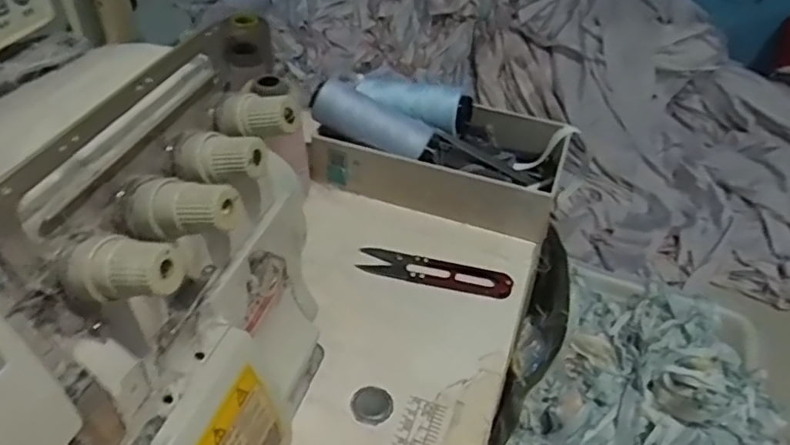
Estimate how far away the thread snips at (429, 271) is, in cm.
47.9
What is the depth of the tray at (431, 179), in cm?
55.6
